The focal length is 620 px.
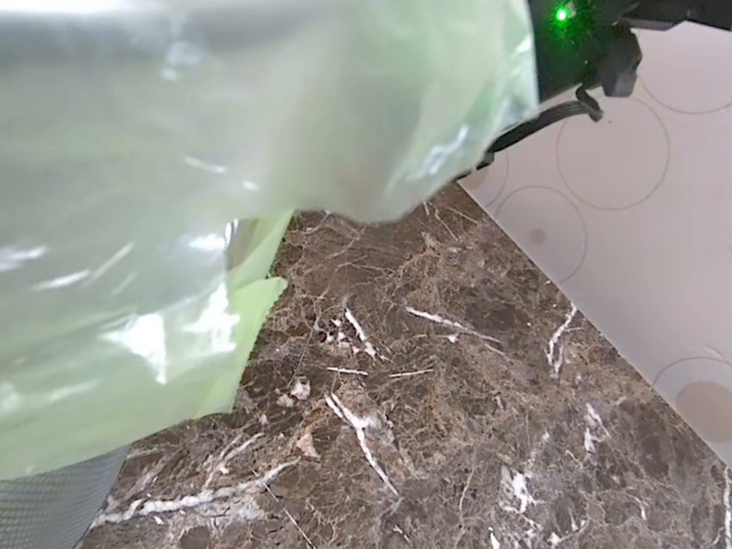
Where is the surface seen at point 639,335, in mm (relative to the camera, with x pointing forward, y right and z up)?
(644, 271, -56)

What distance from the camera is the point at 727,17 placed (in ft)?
0.76

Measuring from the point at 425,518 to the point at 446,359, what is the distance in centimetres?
12.3

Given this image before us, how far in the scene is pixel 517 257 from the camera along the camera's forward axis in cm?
60.1

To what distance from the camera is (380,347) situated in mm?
450

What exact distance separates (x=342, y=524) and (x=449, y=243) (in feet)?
0.92

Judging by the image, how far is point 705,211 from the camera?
57.5 centimetres

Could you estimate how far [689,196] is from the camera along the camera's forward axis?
57.9 centimetres

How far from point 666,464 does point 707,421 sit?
0.482ft

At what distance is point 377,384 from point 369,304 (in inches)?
2.62

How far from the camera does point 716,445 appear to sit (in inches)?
24.69

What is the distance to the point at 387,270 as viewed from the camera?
0.50 m

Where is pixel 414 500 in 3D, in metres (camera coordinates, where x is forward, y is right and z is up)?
(0.386, 0.028, -0.129)

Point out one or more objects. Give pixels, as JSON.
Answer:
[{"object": "pale green bag", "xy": [21, 86]}]

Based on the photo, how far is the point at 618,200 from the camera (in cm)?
62.1
